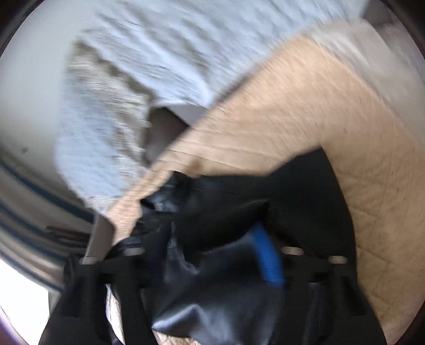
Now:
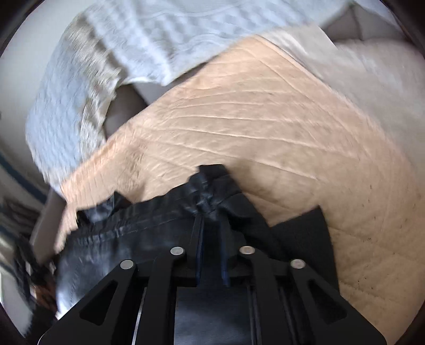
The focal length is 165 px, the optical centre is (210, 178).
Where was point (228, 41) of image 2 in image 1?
[268, 45]
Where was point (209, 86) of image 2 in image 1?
[262, 108]
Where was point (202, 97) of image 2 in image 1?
[255, 122]
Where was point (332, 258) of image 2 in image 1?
on the gripper
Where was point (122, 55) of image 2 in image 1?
[142, 78]
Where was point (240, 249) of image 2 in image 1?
on the gripper
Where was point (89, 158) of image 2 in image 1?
[134, 187]
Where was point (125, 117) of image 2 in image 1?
[165, 143]
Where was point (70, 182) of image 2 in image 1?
[117, 209]
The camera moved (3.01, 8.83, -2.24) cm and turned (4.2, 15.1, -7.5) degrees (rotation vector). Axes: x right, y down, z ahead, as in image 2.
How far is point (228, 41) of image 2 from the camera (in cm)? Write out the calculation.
In image 1: (268, 45)
Lens distortion: too large to triangulate
Depth ≈ 24.9 cm
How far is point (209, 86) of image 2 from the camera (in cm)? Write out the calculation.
In image 1: (262, 108)
Lens distortion: too large to triangulate
Depth ≈ 29.4 cm
